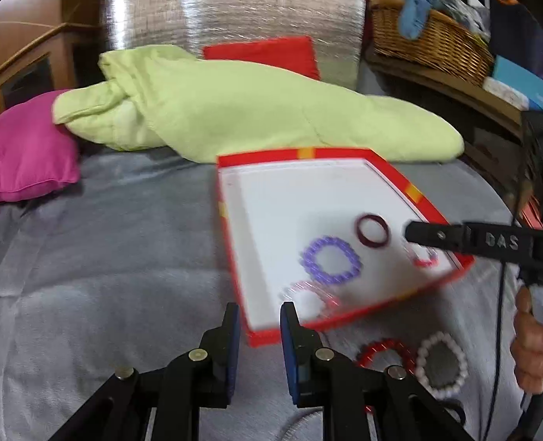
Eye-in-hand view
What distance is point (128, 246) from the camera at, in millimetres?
That's 241 millimetres.
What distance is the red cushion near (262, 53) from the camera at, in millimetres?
That's 718 millimetres.
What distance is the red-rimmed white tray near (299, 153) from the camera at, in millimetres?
That's 369 millimetres.
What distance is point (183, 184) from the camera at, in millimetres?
That's 338 millimetres.
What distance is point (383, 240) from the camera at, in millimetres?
That's 252 millimetres.
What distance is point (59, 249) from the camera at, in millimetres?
That's 234 millimetres.
